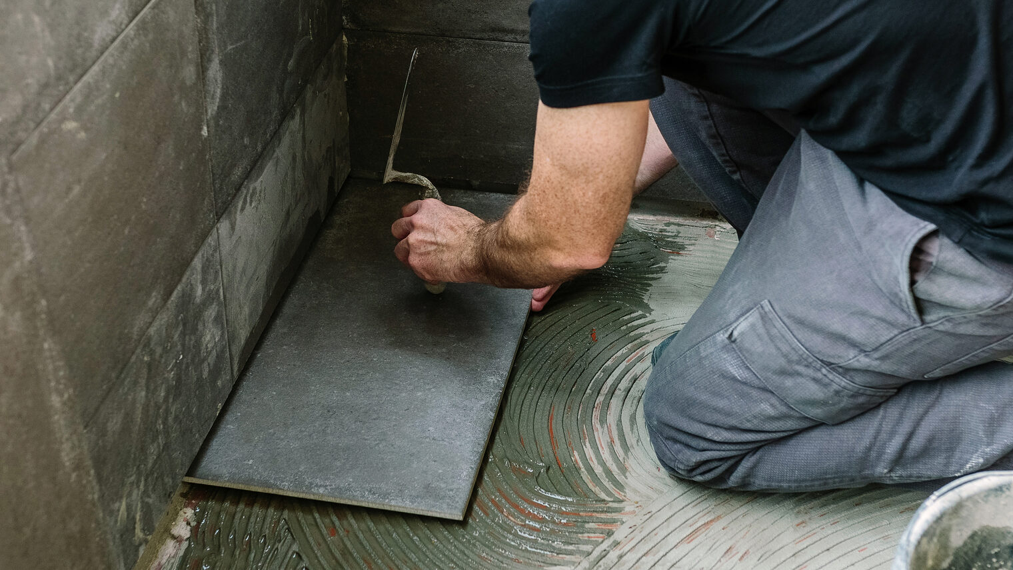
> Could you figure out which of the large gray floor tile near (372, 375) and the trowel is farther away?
trowel
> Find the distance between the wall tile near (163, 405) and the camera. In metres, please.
1.31
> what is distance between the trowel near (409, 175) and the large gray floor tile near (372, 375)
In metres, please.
0.42
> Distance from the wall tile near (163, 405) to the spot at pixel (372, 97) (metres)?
0.65
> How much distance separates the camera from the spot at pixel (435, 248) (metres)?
1.51
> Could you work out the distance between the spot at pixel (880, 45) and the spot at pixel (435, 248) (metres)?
0.58
